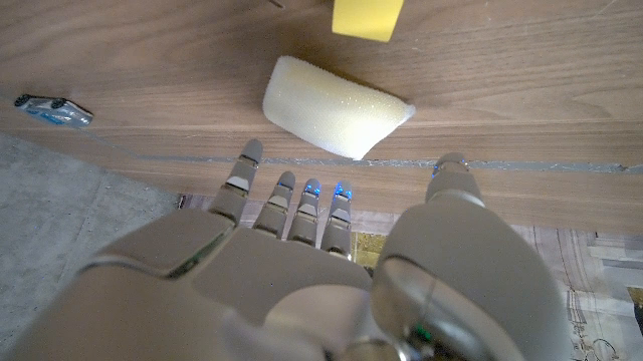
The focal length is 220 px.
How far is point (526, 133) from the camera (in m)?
0.184
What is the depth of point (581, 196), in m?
0.276
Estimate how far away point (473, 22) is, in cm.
11.2
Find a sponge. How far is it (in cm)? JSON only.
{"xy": [340, 114], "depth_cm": 16.5}
